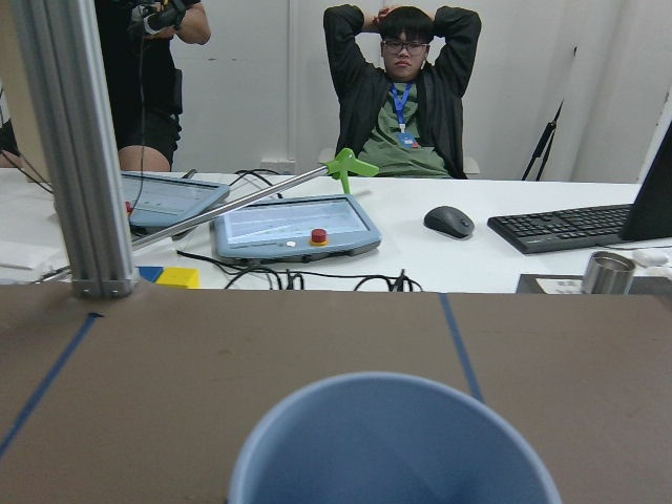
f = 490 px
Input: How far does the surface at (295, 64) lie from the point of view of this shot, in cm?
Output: Its depth is about 228.6cm.
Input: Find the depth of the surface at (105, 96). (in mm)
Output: It's 471mm away.
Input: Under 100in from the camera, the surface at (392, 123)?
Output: yes
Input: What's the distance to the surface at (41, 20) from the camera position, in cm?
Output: Around 42.5cm.
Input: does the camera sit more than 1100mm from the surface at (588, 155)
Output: yes
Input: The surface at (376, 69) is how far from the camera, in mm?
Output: Close to 1816mm.
